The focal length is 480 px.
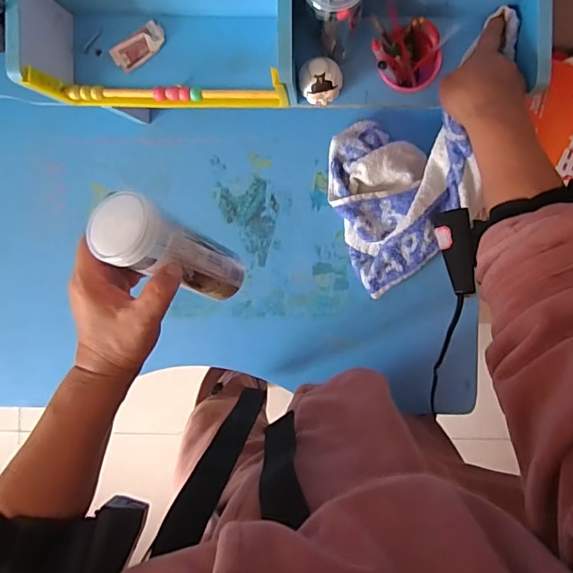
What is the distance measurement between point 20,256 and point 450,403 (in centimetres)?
65.0

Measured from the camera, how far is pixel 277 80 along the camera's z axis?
417 millimetres

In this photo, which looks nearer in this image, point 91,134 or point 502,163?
point 502,163

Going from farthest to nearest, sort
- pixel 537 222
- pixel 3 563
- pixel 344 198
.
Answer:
pixel 344 198
pixel 3 563
pixel 537 222

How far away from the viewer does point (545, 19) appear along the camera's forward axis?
390mm

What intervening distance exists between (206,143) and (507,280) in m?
0.460

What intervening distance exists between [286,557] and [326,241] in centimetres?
44.8

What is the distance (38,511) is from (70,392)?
0.075 meters

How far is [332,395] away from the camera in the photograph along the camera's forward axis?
0.539 m

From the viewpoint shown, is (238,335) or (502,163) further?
(238,335)

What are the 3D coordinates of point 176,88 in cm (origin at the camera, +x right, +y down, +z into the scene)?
(-11.5, -21.1, 48.8)

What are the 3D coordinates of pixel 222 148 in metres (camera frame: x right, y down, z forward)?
(-0.087, -0.194, 0.650)

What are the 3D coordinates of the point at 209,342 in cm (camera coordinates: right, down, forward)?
(-10.4, 7.1, 70.2)

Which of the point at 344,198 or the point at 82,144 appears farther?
the point at 82,144

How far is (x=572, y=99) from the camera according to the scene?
1.945 feet

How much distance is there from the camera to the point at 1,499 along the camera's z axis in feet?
1.184

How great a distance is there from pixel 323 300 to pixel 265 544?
0.428m

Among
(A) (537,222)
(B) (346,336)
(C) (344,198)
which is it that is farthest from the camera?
(B) (346,336)

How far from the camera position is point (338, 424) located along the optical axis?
0.484m

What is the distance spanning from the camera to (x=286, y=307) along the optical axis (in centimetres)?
68.2

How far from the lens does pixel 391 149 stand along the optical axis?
0.590 meters

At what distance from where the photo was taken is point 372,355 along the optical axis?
675 millimetres

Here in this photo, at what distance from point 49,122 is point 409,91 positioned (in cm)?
52.1
